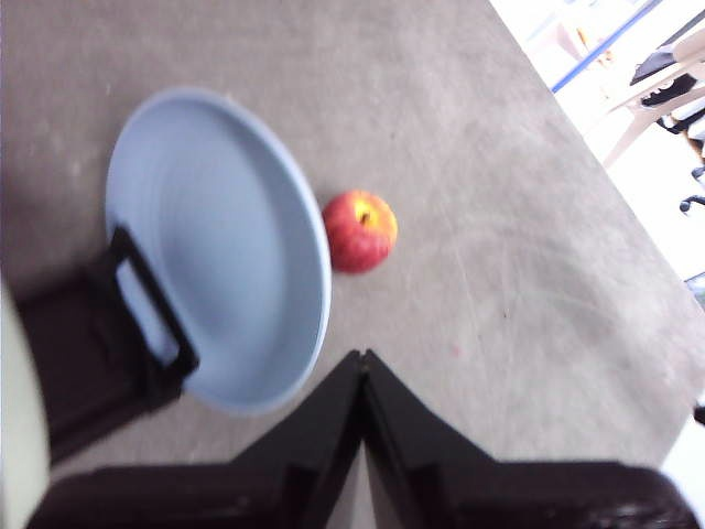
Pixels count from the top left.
sideways offset of the blue plate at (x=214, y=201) from fingertips (cm): left: 9.8
hand lateral shift for the apple (cm): left: 0.3
forward distance from the jaw tips along the approach axis to the apple (cm): 32.4
forward fingertip travel left to the blue plate (cm): 22.2
